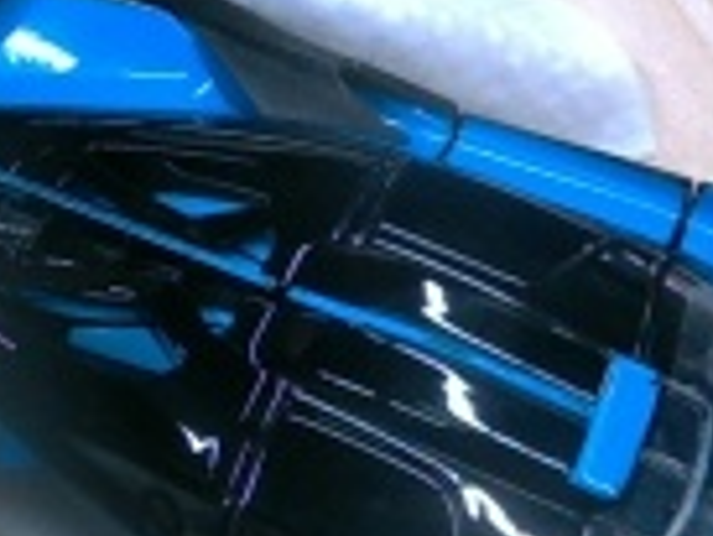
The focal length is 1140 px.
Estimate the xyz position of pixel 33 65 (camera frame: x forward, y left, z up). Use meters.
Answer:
(0.116, 0.034, 0.021)

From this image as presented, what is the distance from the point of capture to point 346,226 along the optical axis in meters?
0.098

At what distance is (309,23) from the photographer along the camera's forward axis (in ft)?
0.402

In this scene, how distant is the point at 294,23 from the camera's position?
12.2 cm

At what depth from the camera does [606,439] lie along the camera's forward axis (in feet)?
0.289

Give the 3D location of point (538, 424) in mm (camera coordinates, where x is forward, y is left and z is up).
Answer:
(88, -14, -12)

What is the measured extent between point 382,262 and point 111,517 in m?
0.030

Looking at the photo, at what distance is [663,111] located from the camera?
5.58 inches

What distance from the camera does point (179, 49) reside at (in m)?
0.116

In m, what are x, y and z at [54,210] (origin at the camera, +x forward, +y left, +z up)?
(0.104, 0.028, 0.005)

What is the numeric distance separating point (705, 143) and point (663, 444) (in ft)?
0.196

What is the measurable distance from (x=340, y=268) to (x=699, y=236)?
0.120ft

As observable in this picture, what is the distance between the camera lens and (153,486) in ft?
0.304

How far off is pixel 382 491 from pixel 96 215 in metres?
0.037

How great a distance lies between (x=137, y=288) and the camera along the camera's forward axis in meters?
0.099

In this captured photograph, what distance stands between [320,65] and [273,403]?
4.0 cm

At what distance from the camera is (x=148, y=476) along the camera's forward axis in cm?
9.3

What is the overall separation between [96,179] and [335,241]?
0.025m
